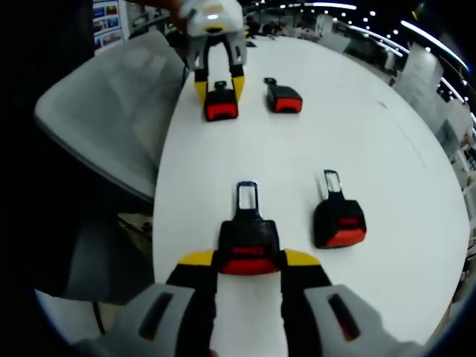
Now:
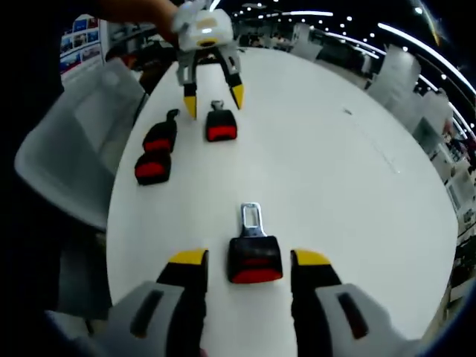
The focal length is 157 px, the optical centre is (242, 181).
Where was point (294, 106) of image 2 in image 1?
[340, 94]
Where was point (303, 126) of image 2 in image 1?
[351, 112]
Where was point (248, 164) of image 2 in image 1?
[317, 138]
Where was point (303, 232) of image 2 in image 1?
[369, 203]
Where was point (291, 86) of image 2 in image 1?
[331, 76]
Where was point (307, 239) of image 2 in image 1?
[372, 210]
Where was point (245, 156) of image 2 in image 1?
[312, 131]
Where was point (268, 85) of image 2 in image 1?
[310, 72]
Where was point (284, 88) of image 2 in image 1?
[325, 76]
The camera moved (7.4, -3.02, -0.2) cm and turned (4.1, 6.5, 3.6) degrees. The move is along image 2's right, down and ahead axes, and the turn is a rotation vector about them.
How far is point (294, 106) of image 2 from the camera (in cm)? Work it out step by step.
In image 1: (340, 94)
Lens distortion: too large to triangulate
Estimated depth ≈ 35.7 cm
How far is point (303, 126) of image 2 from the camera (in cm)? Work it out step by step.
In image 1: (351, 112)
Lens distortion: too large to triangulate
Estimated depth ≈ 30.2 cm
